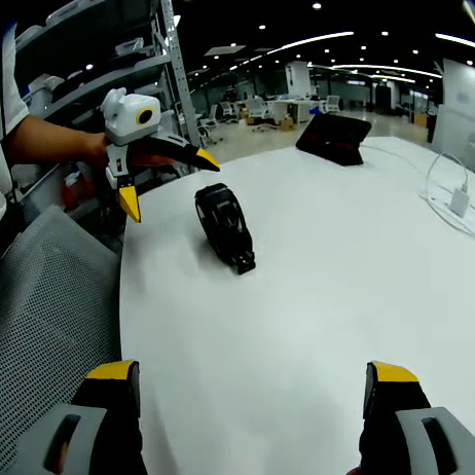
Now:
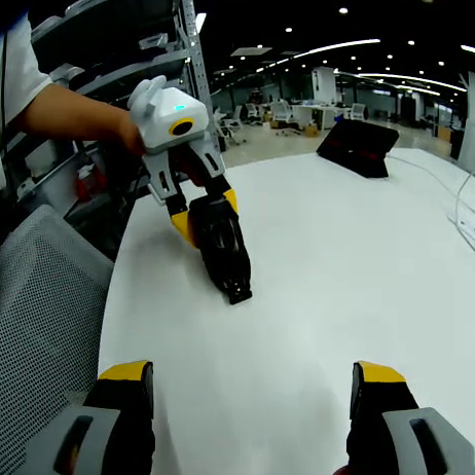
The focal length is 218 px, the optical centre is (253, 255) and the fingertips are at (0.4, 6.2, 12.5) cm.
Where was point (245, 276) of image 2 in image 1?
[248, 250]
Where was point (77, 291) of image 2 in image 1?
[89, 285]
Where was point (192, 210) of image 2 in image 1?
[199, 199]
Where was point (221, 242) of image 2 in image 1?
[229, 221]
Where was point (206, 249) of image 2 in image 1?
[213, 231]
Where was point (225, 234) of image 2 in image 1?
[229, 217]
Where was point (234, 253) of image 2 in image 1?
[239, 231]
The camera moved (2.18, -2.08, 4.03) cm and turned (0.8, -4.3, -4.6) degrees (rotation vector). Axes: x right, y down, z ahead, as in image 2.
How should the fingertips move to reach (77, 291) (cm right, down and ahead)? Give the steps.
Match in image 1: (89, 285)
Lens distortion: too large to triangulate
Depth ≈ 22.4 cm
Right of the camera ≈ -24.0 cm
Down from the camera ≈ 4.9 cm
Offset = (right, down, depth) − fingertips = (-24.0, 4.9, 22.4) − (0.4, 6.2, 12.5) = (-24.4, -1.3, 9.9) cm
Between the fingers? no
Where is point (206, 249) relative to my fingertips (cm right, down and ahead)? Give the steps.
Match in image 1: (213, 231)
Lens distortion: small
Corrected for the turn = (213, 231) rotated by (-0.8, 4.3, 4.6) degrees = (232, 232)
Parallax in x = 232 − 206 = 26 px
Pixels from centre = 232 − 253 = -21 px
Depth = (focal length × move right − pixels from centre × move ahead) / parallax = (218 × 2.18 − (-21) × 4.03) / 26 = (475.24 − (-84.63)) / 26 = 559.87 / 26 = 21.5 cm
Right of the camera = (x − centre x) × depth / focal length = (206 − 253) × 21.5 / 218 = -4.6 cm
Down from the camera = (y − centre y) × depth / focal length = (249 − 255) × 21.5 / 218 = -0.6 cm
Offset = (right, down, depth) − fingertips = (-4.6, -0.6, 21.5) − (0.4, 6.2, 12.5) = (-5.0, -6.8, 9.0) cm
Between the fingers? no
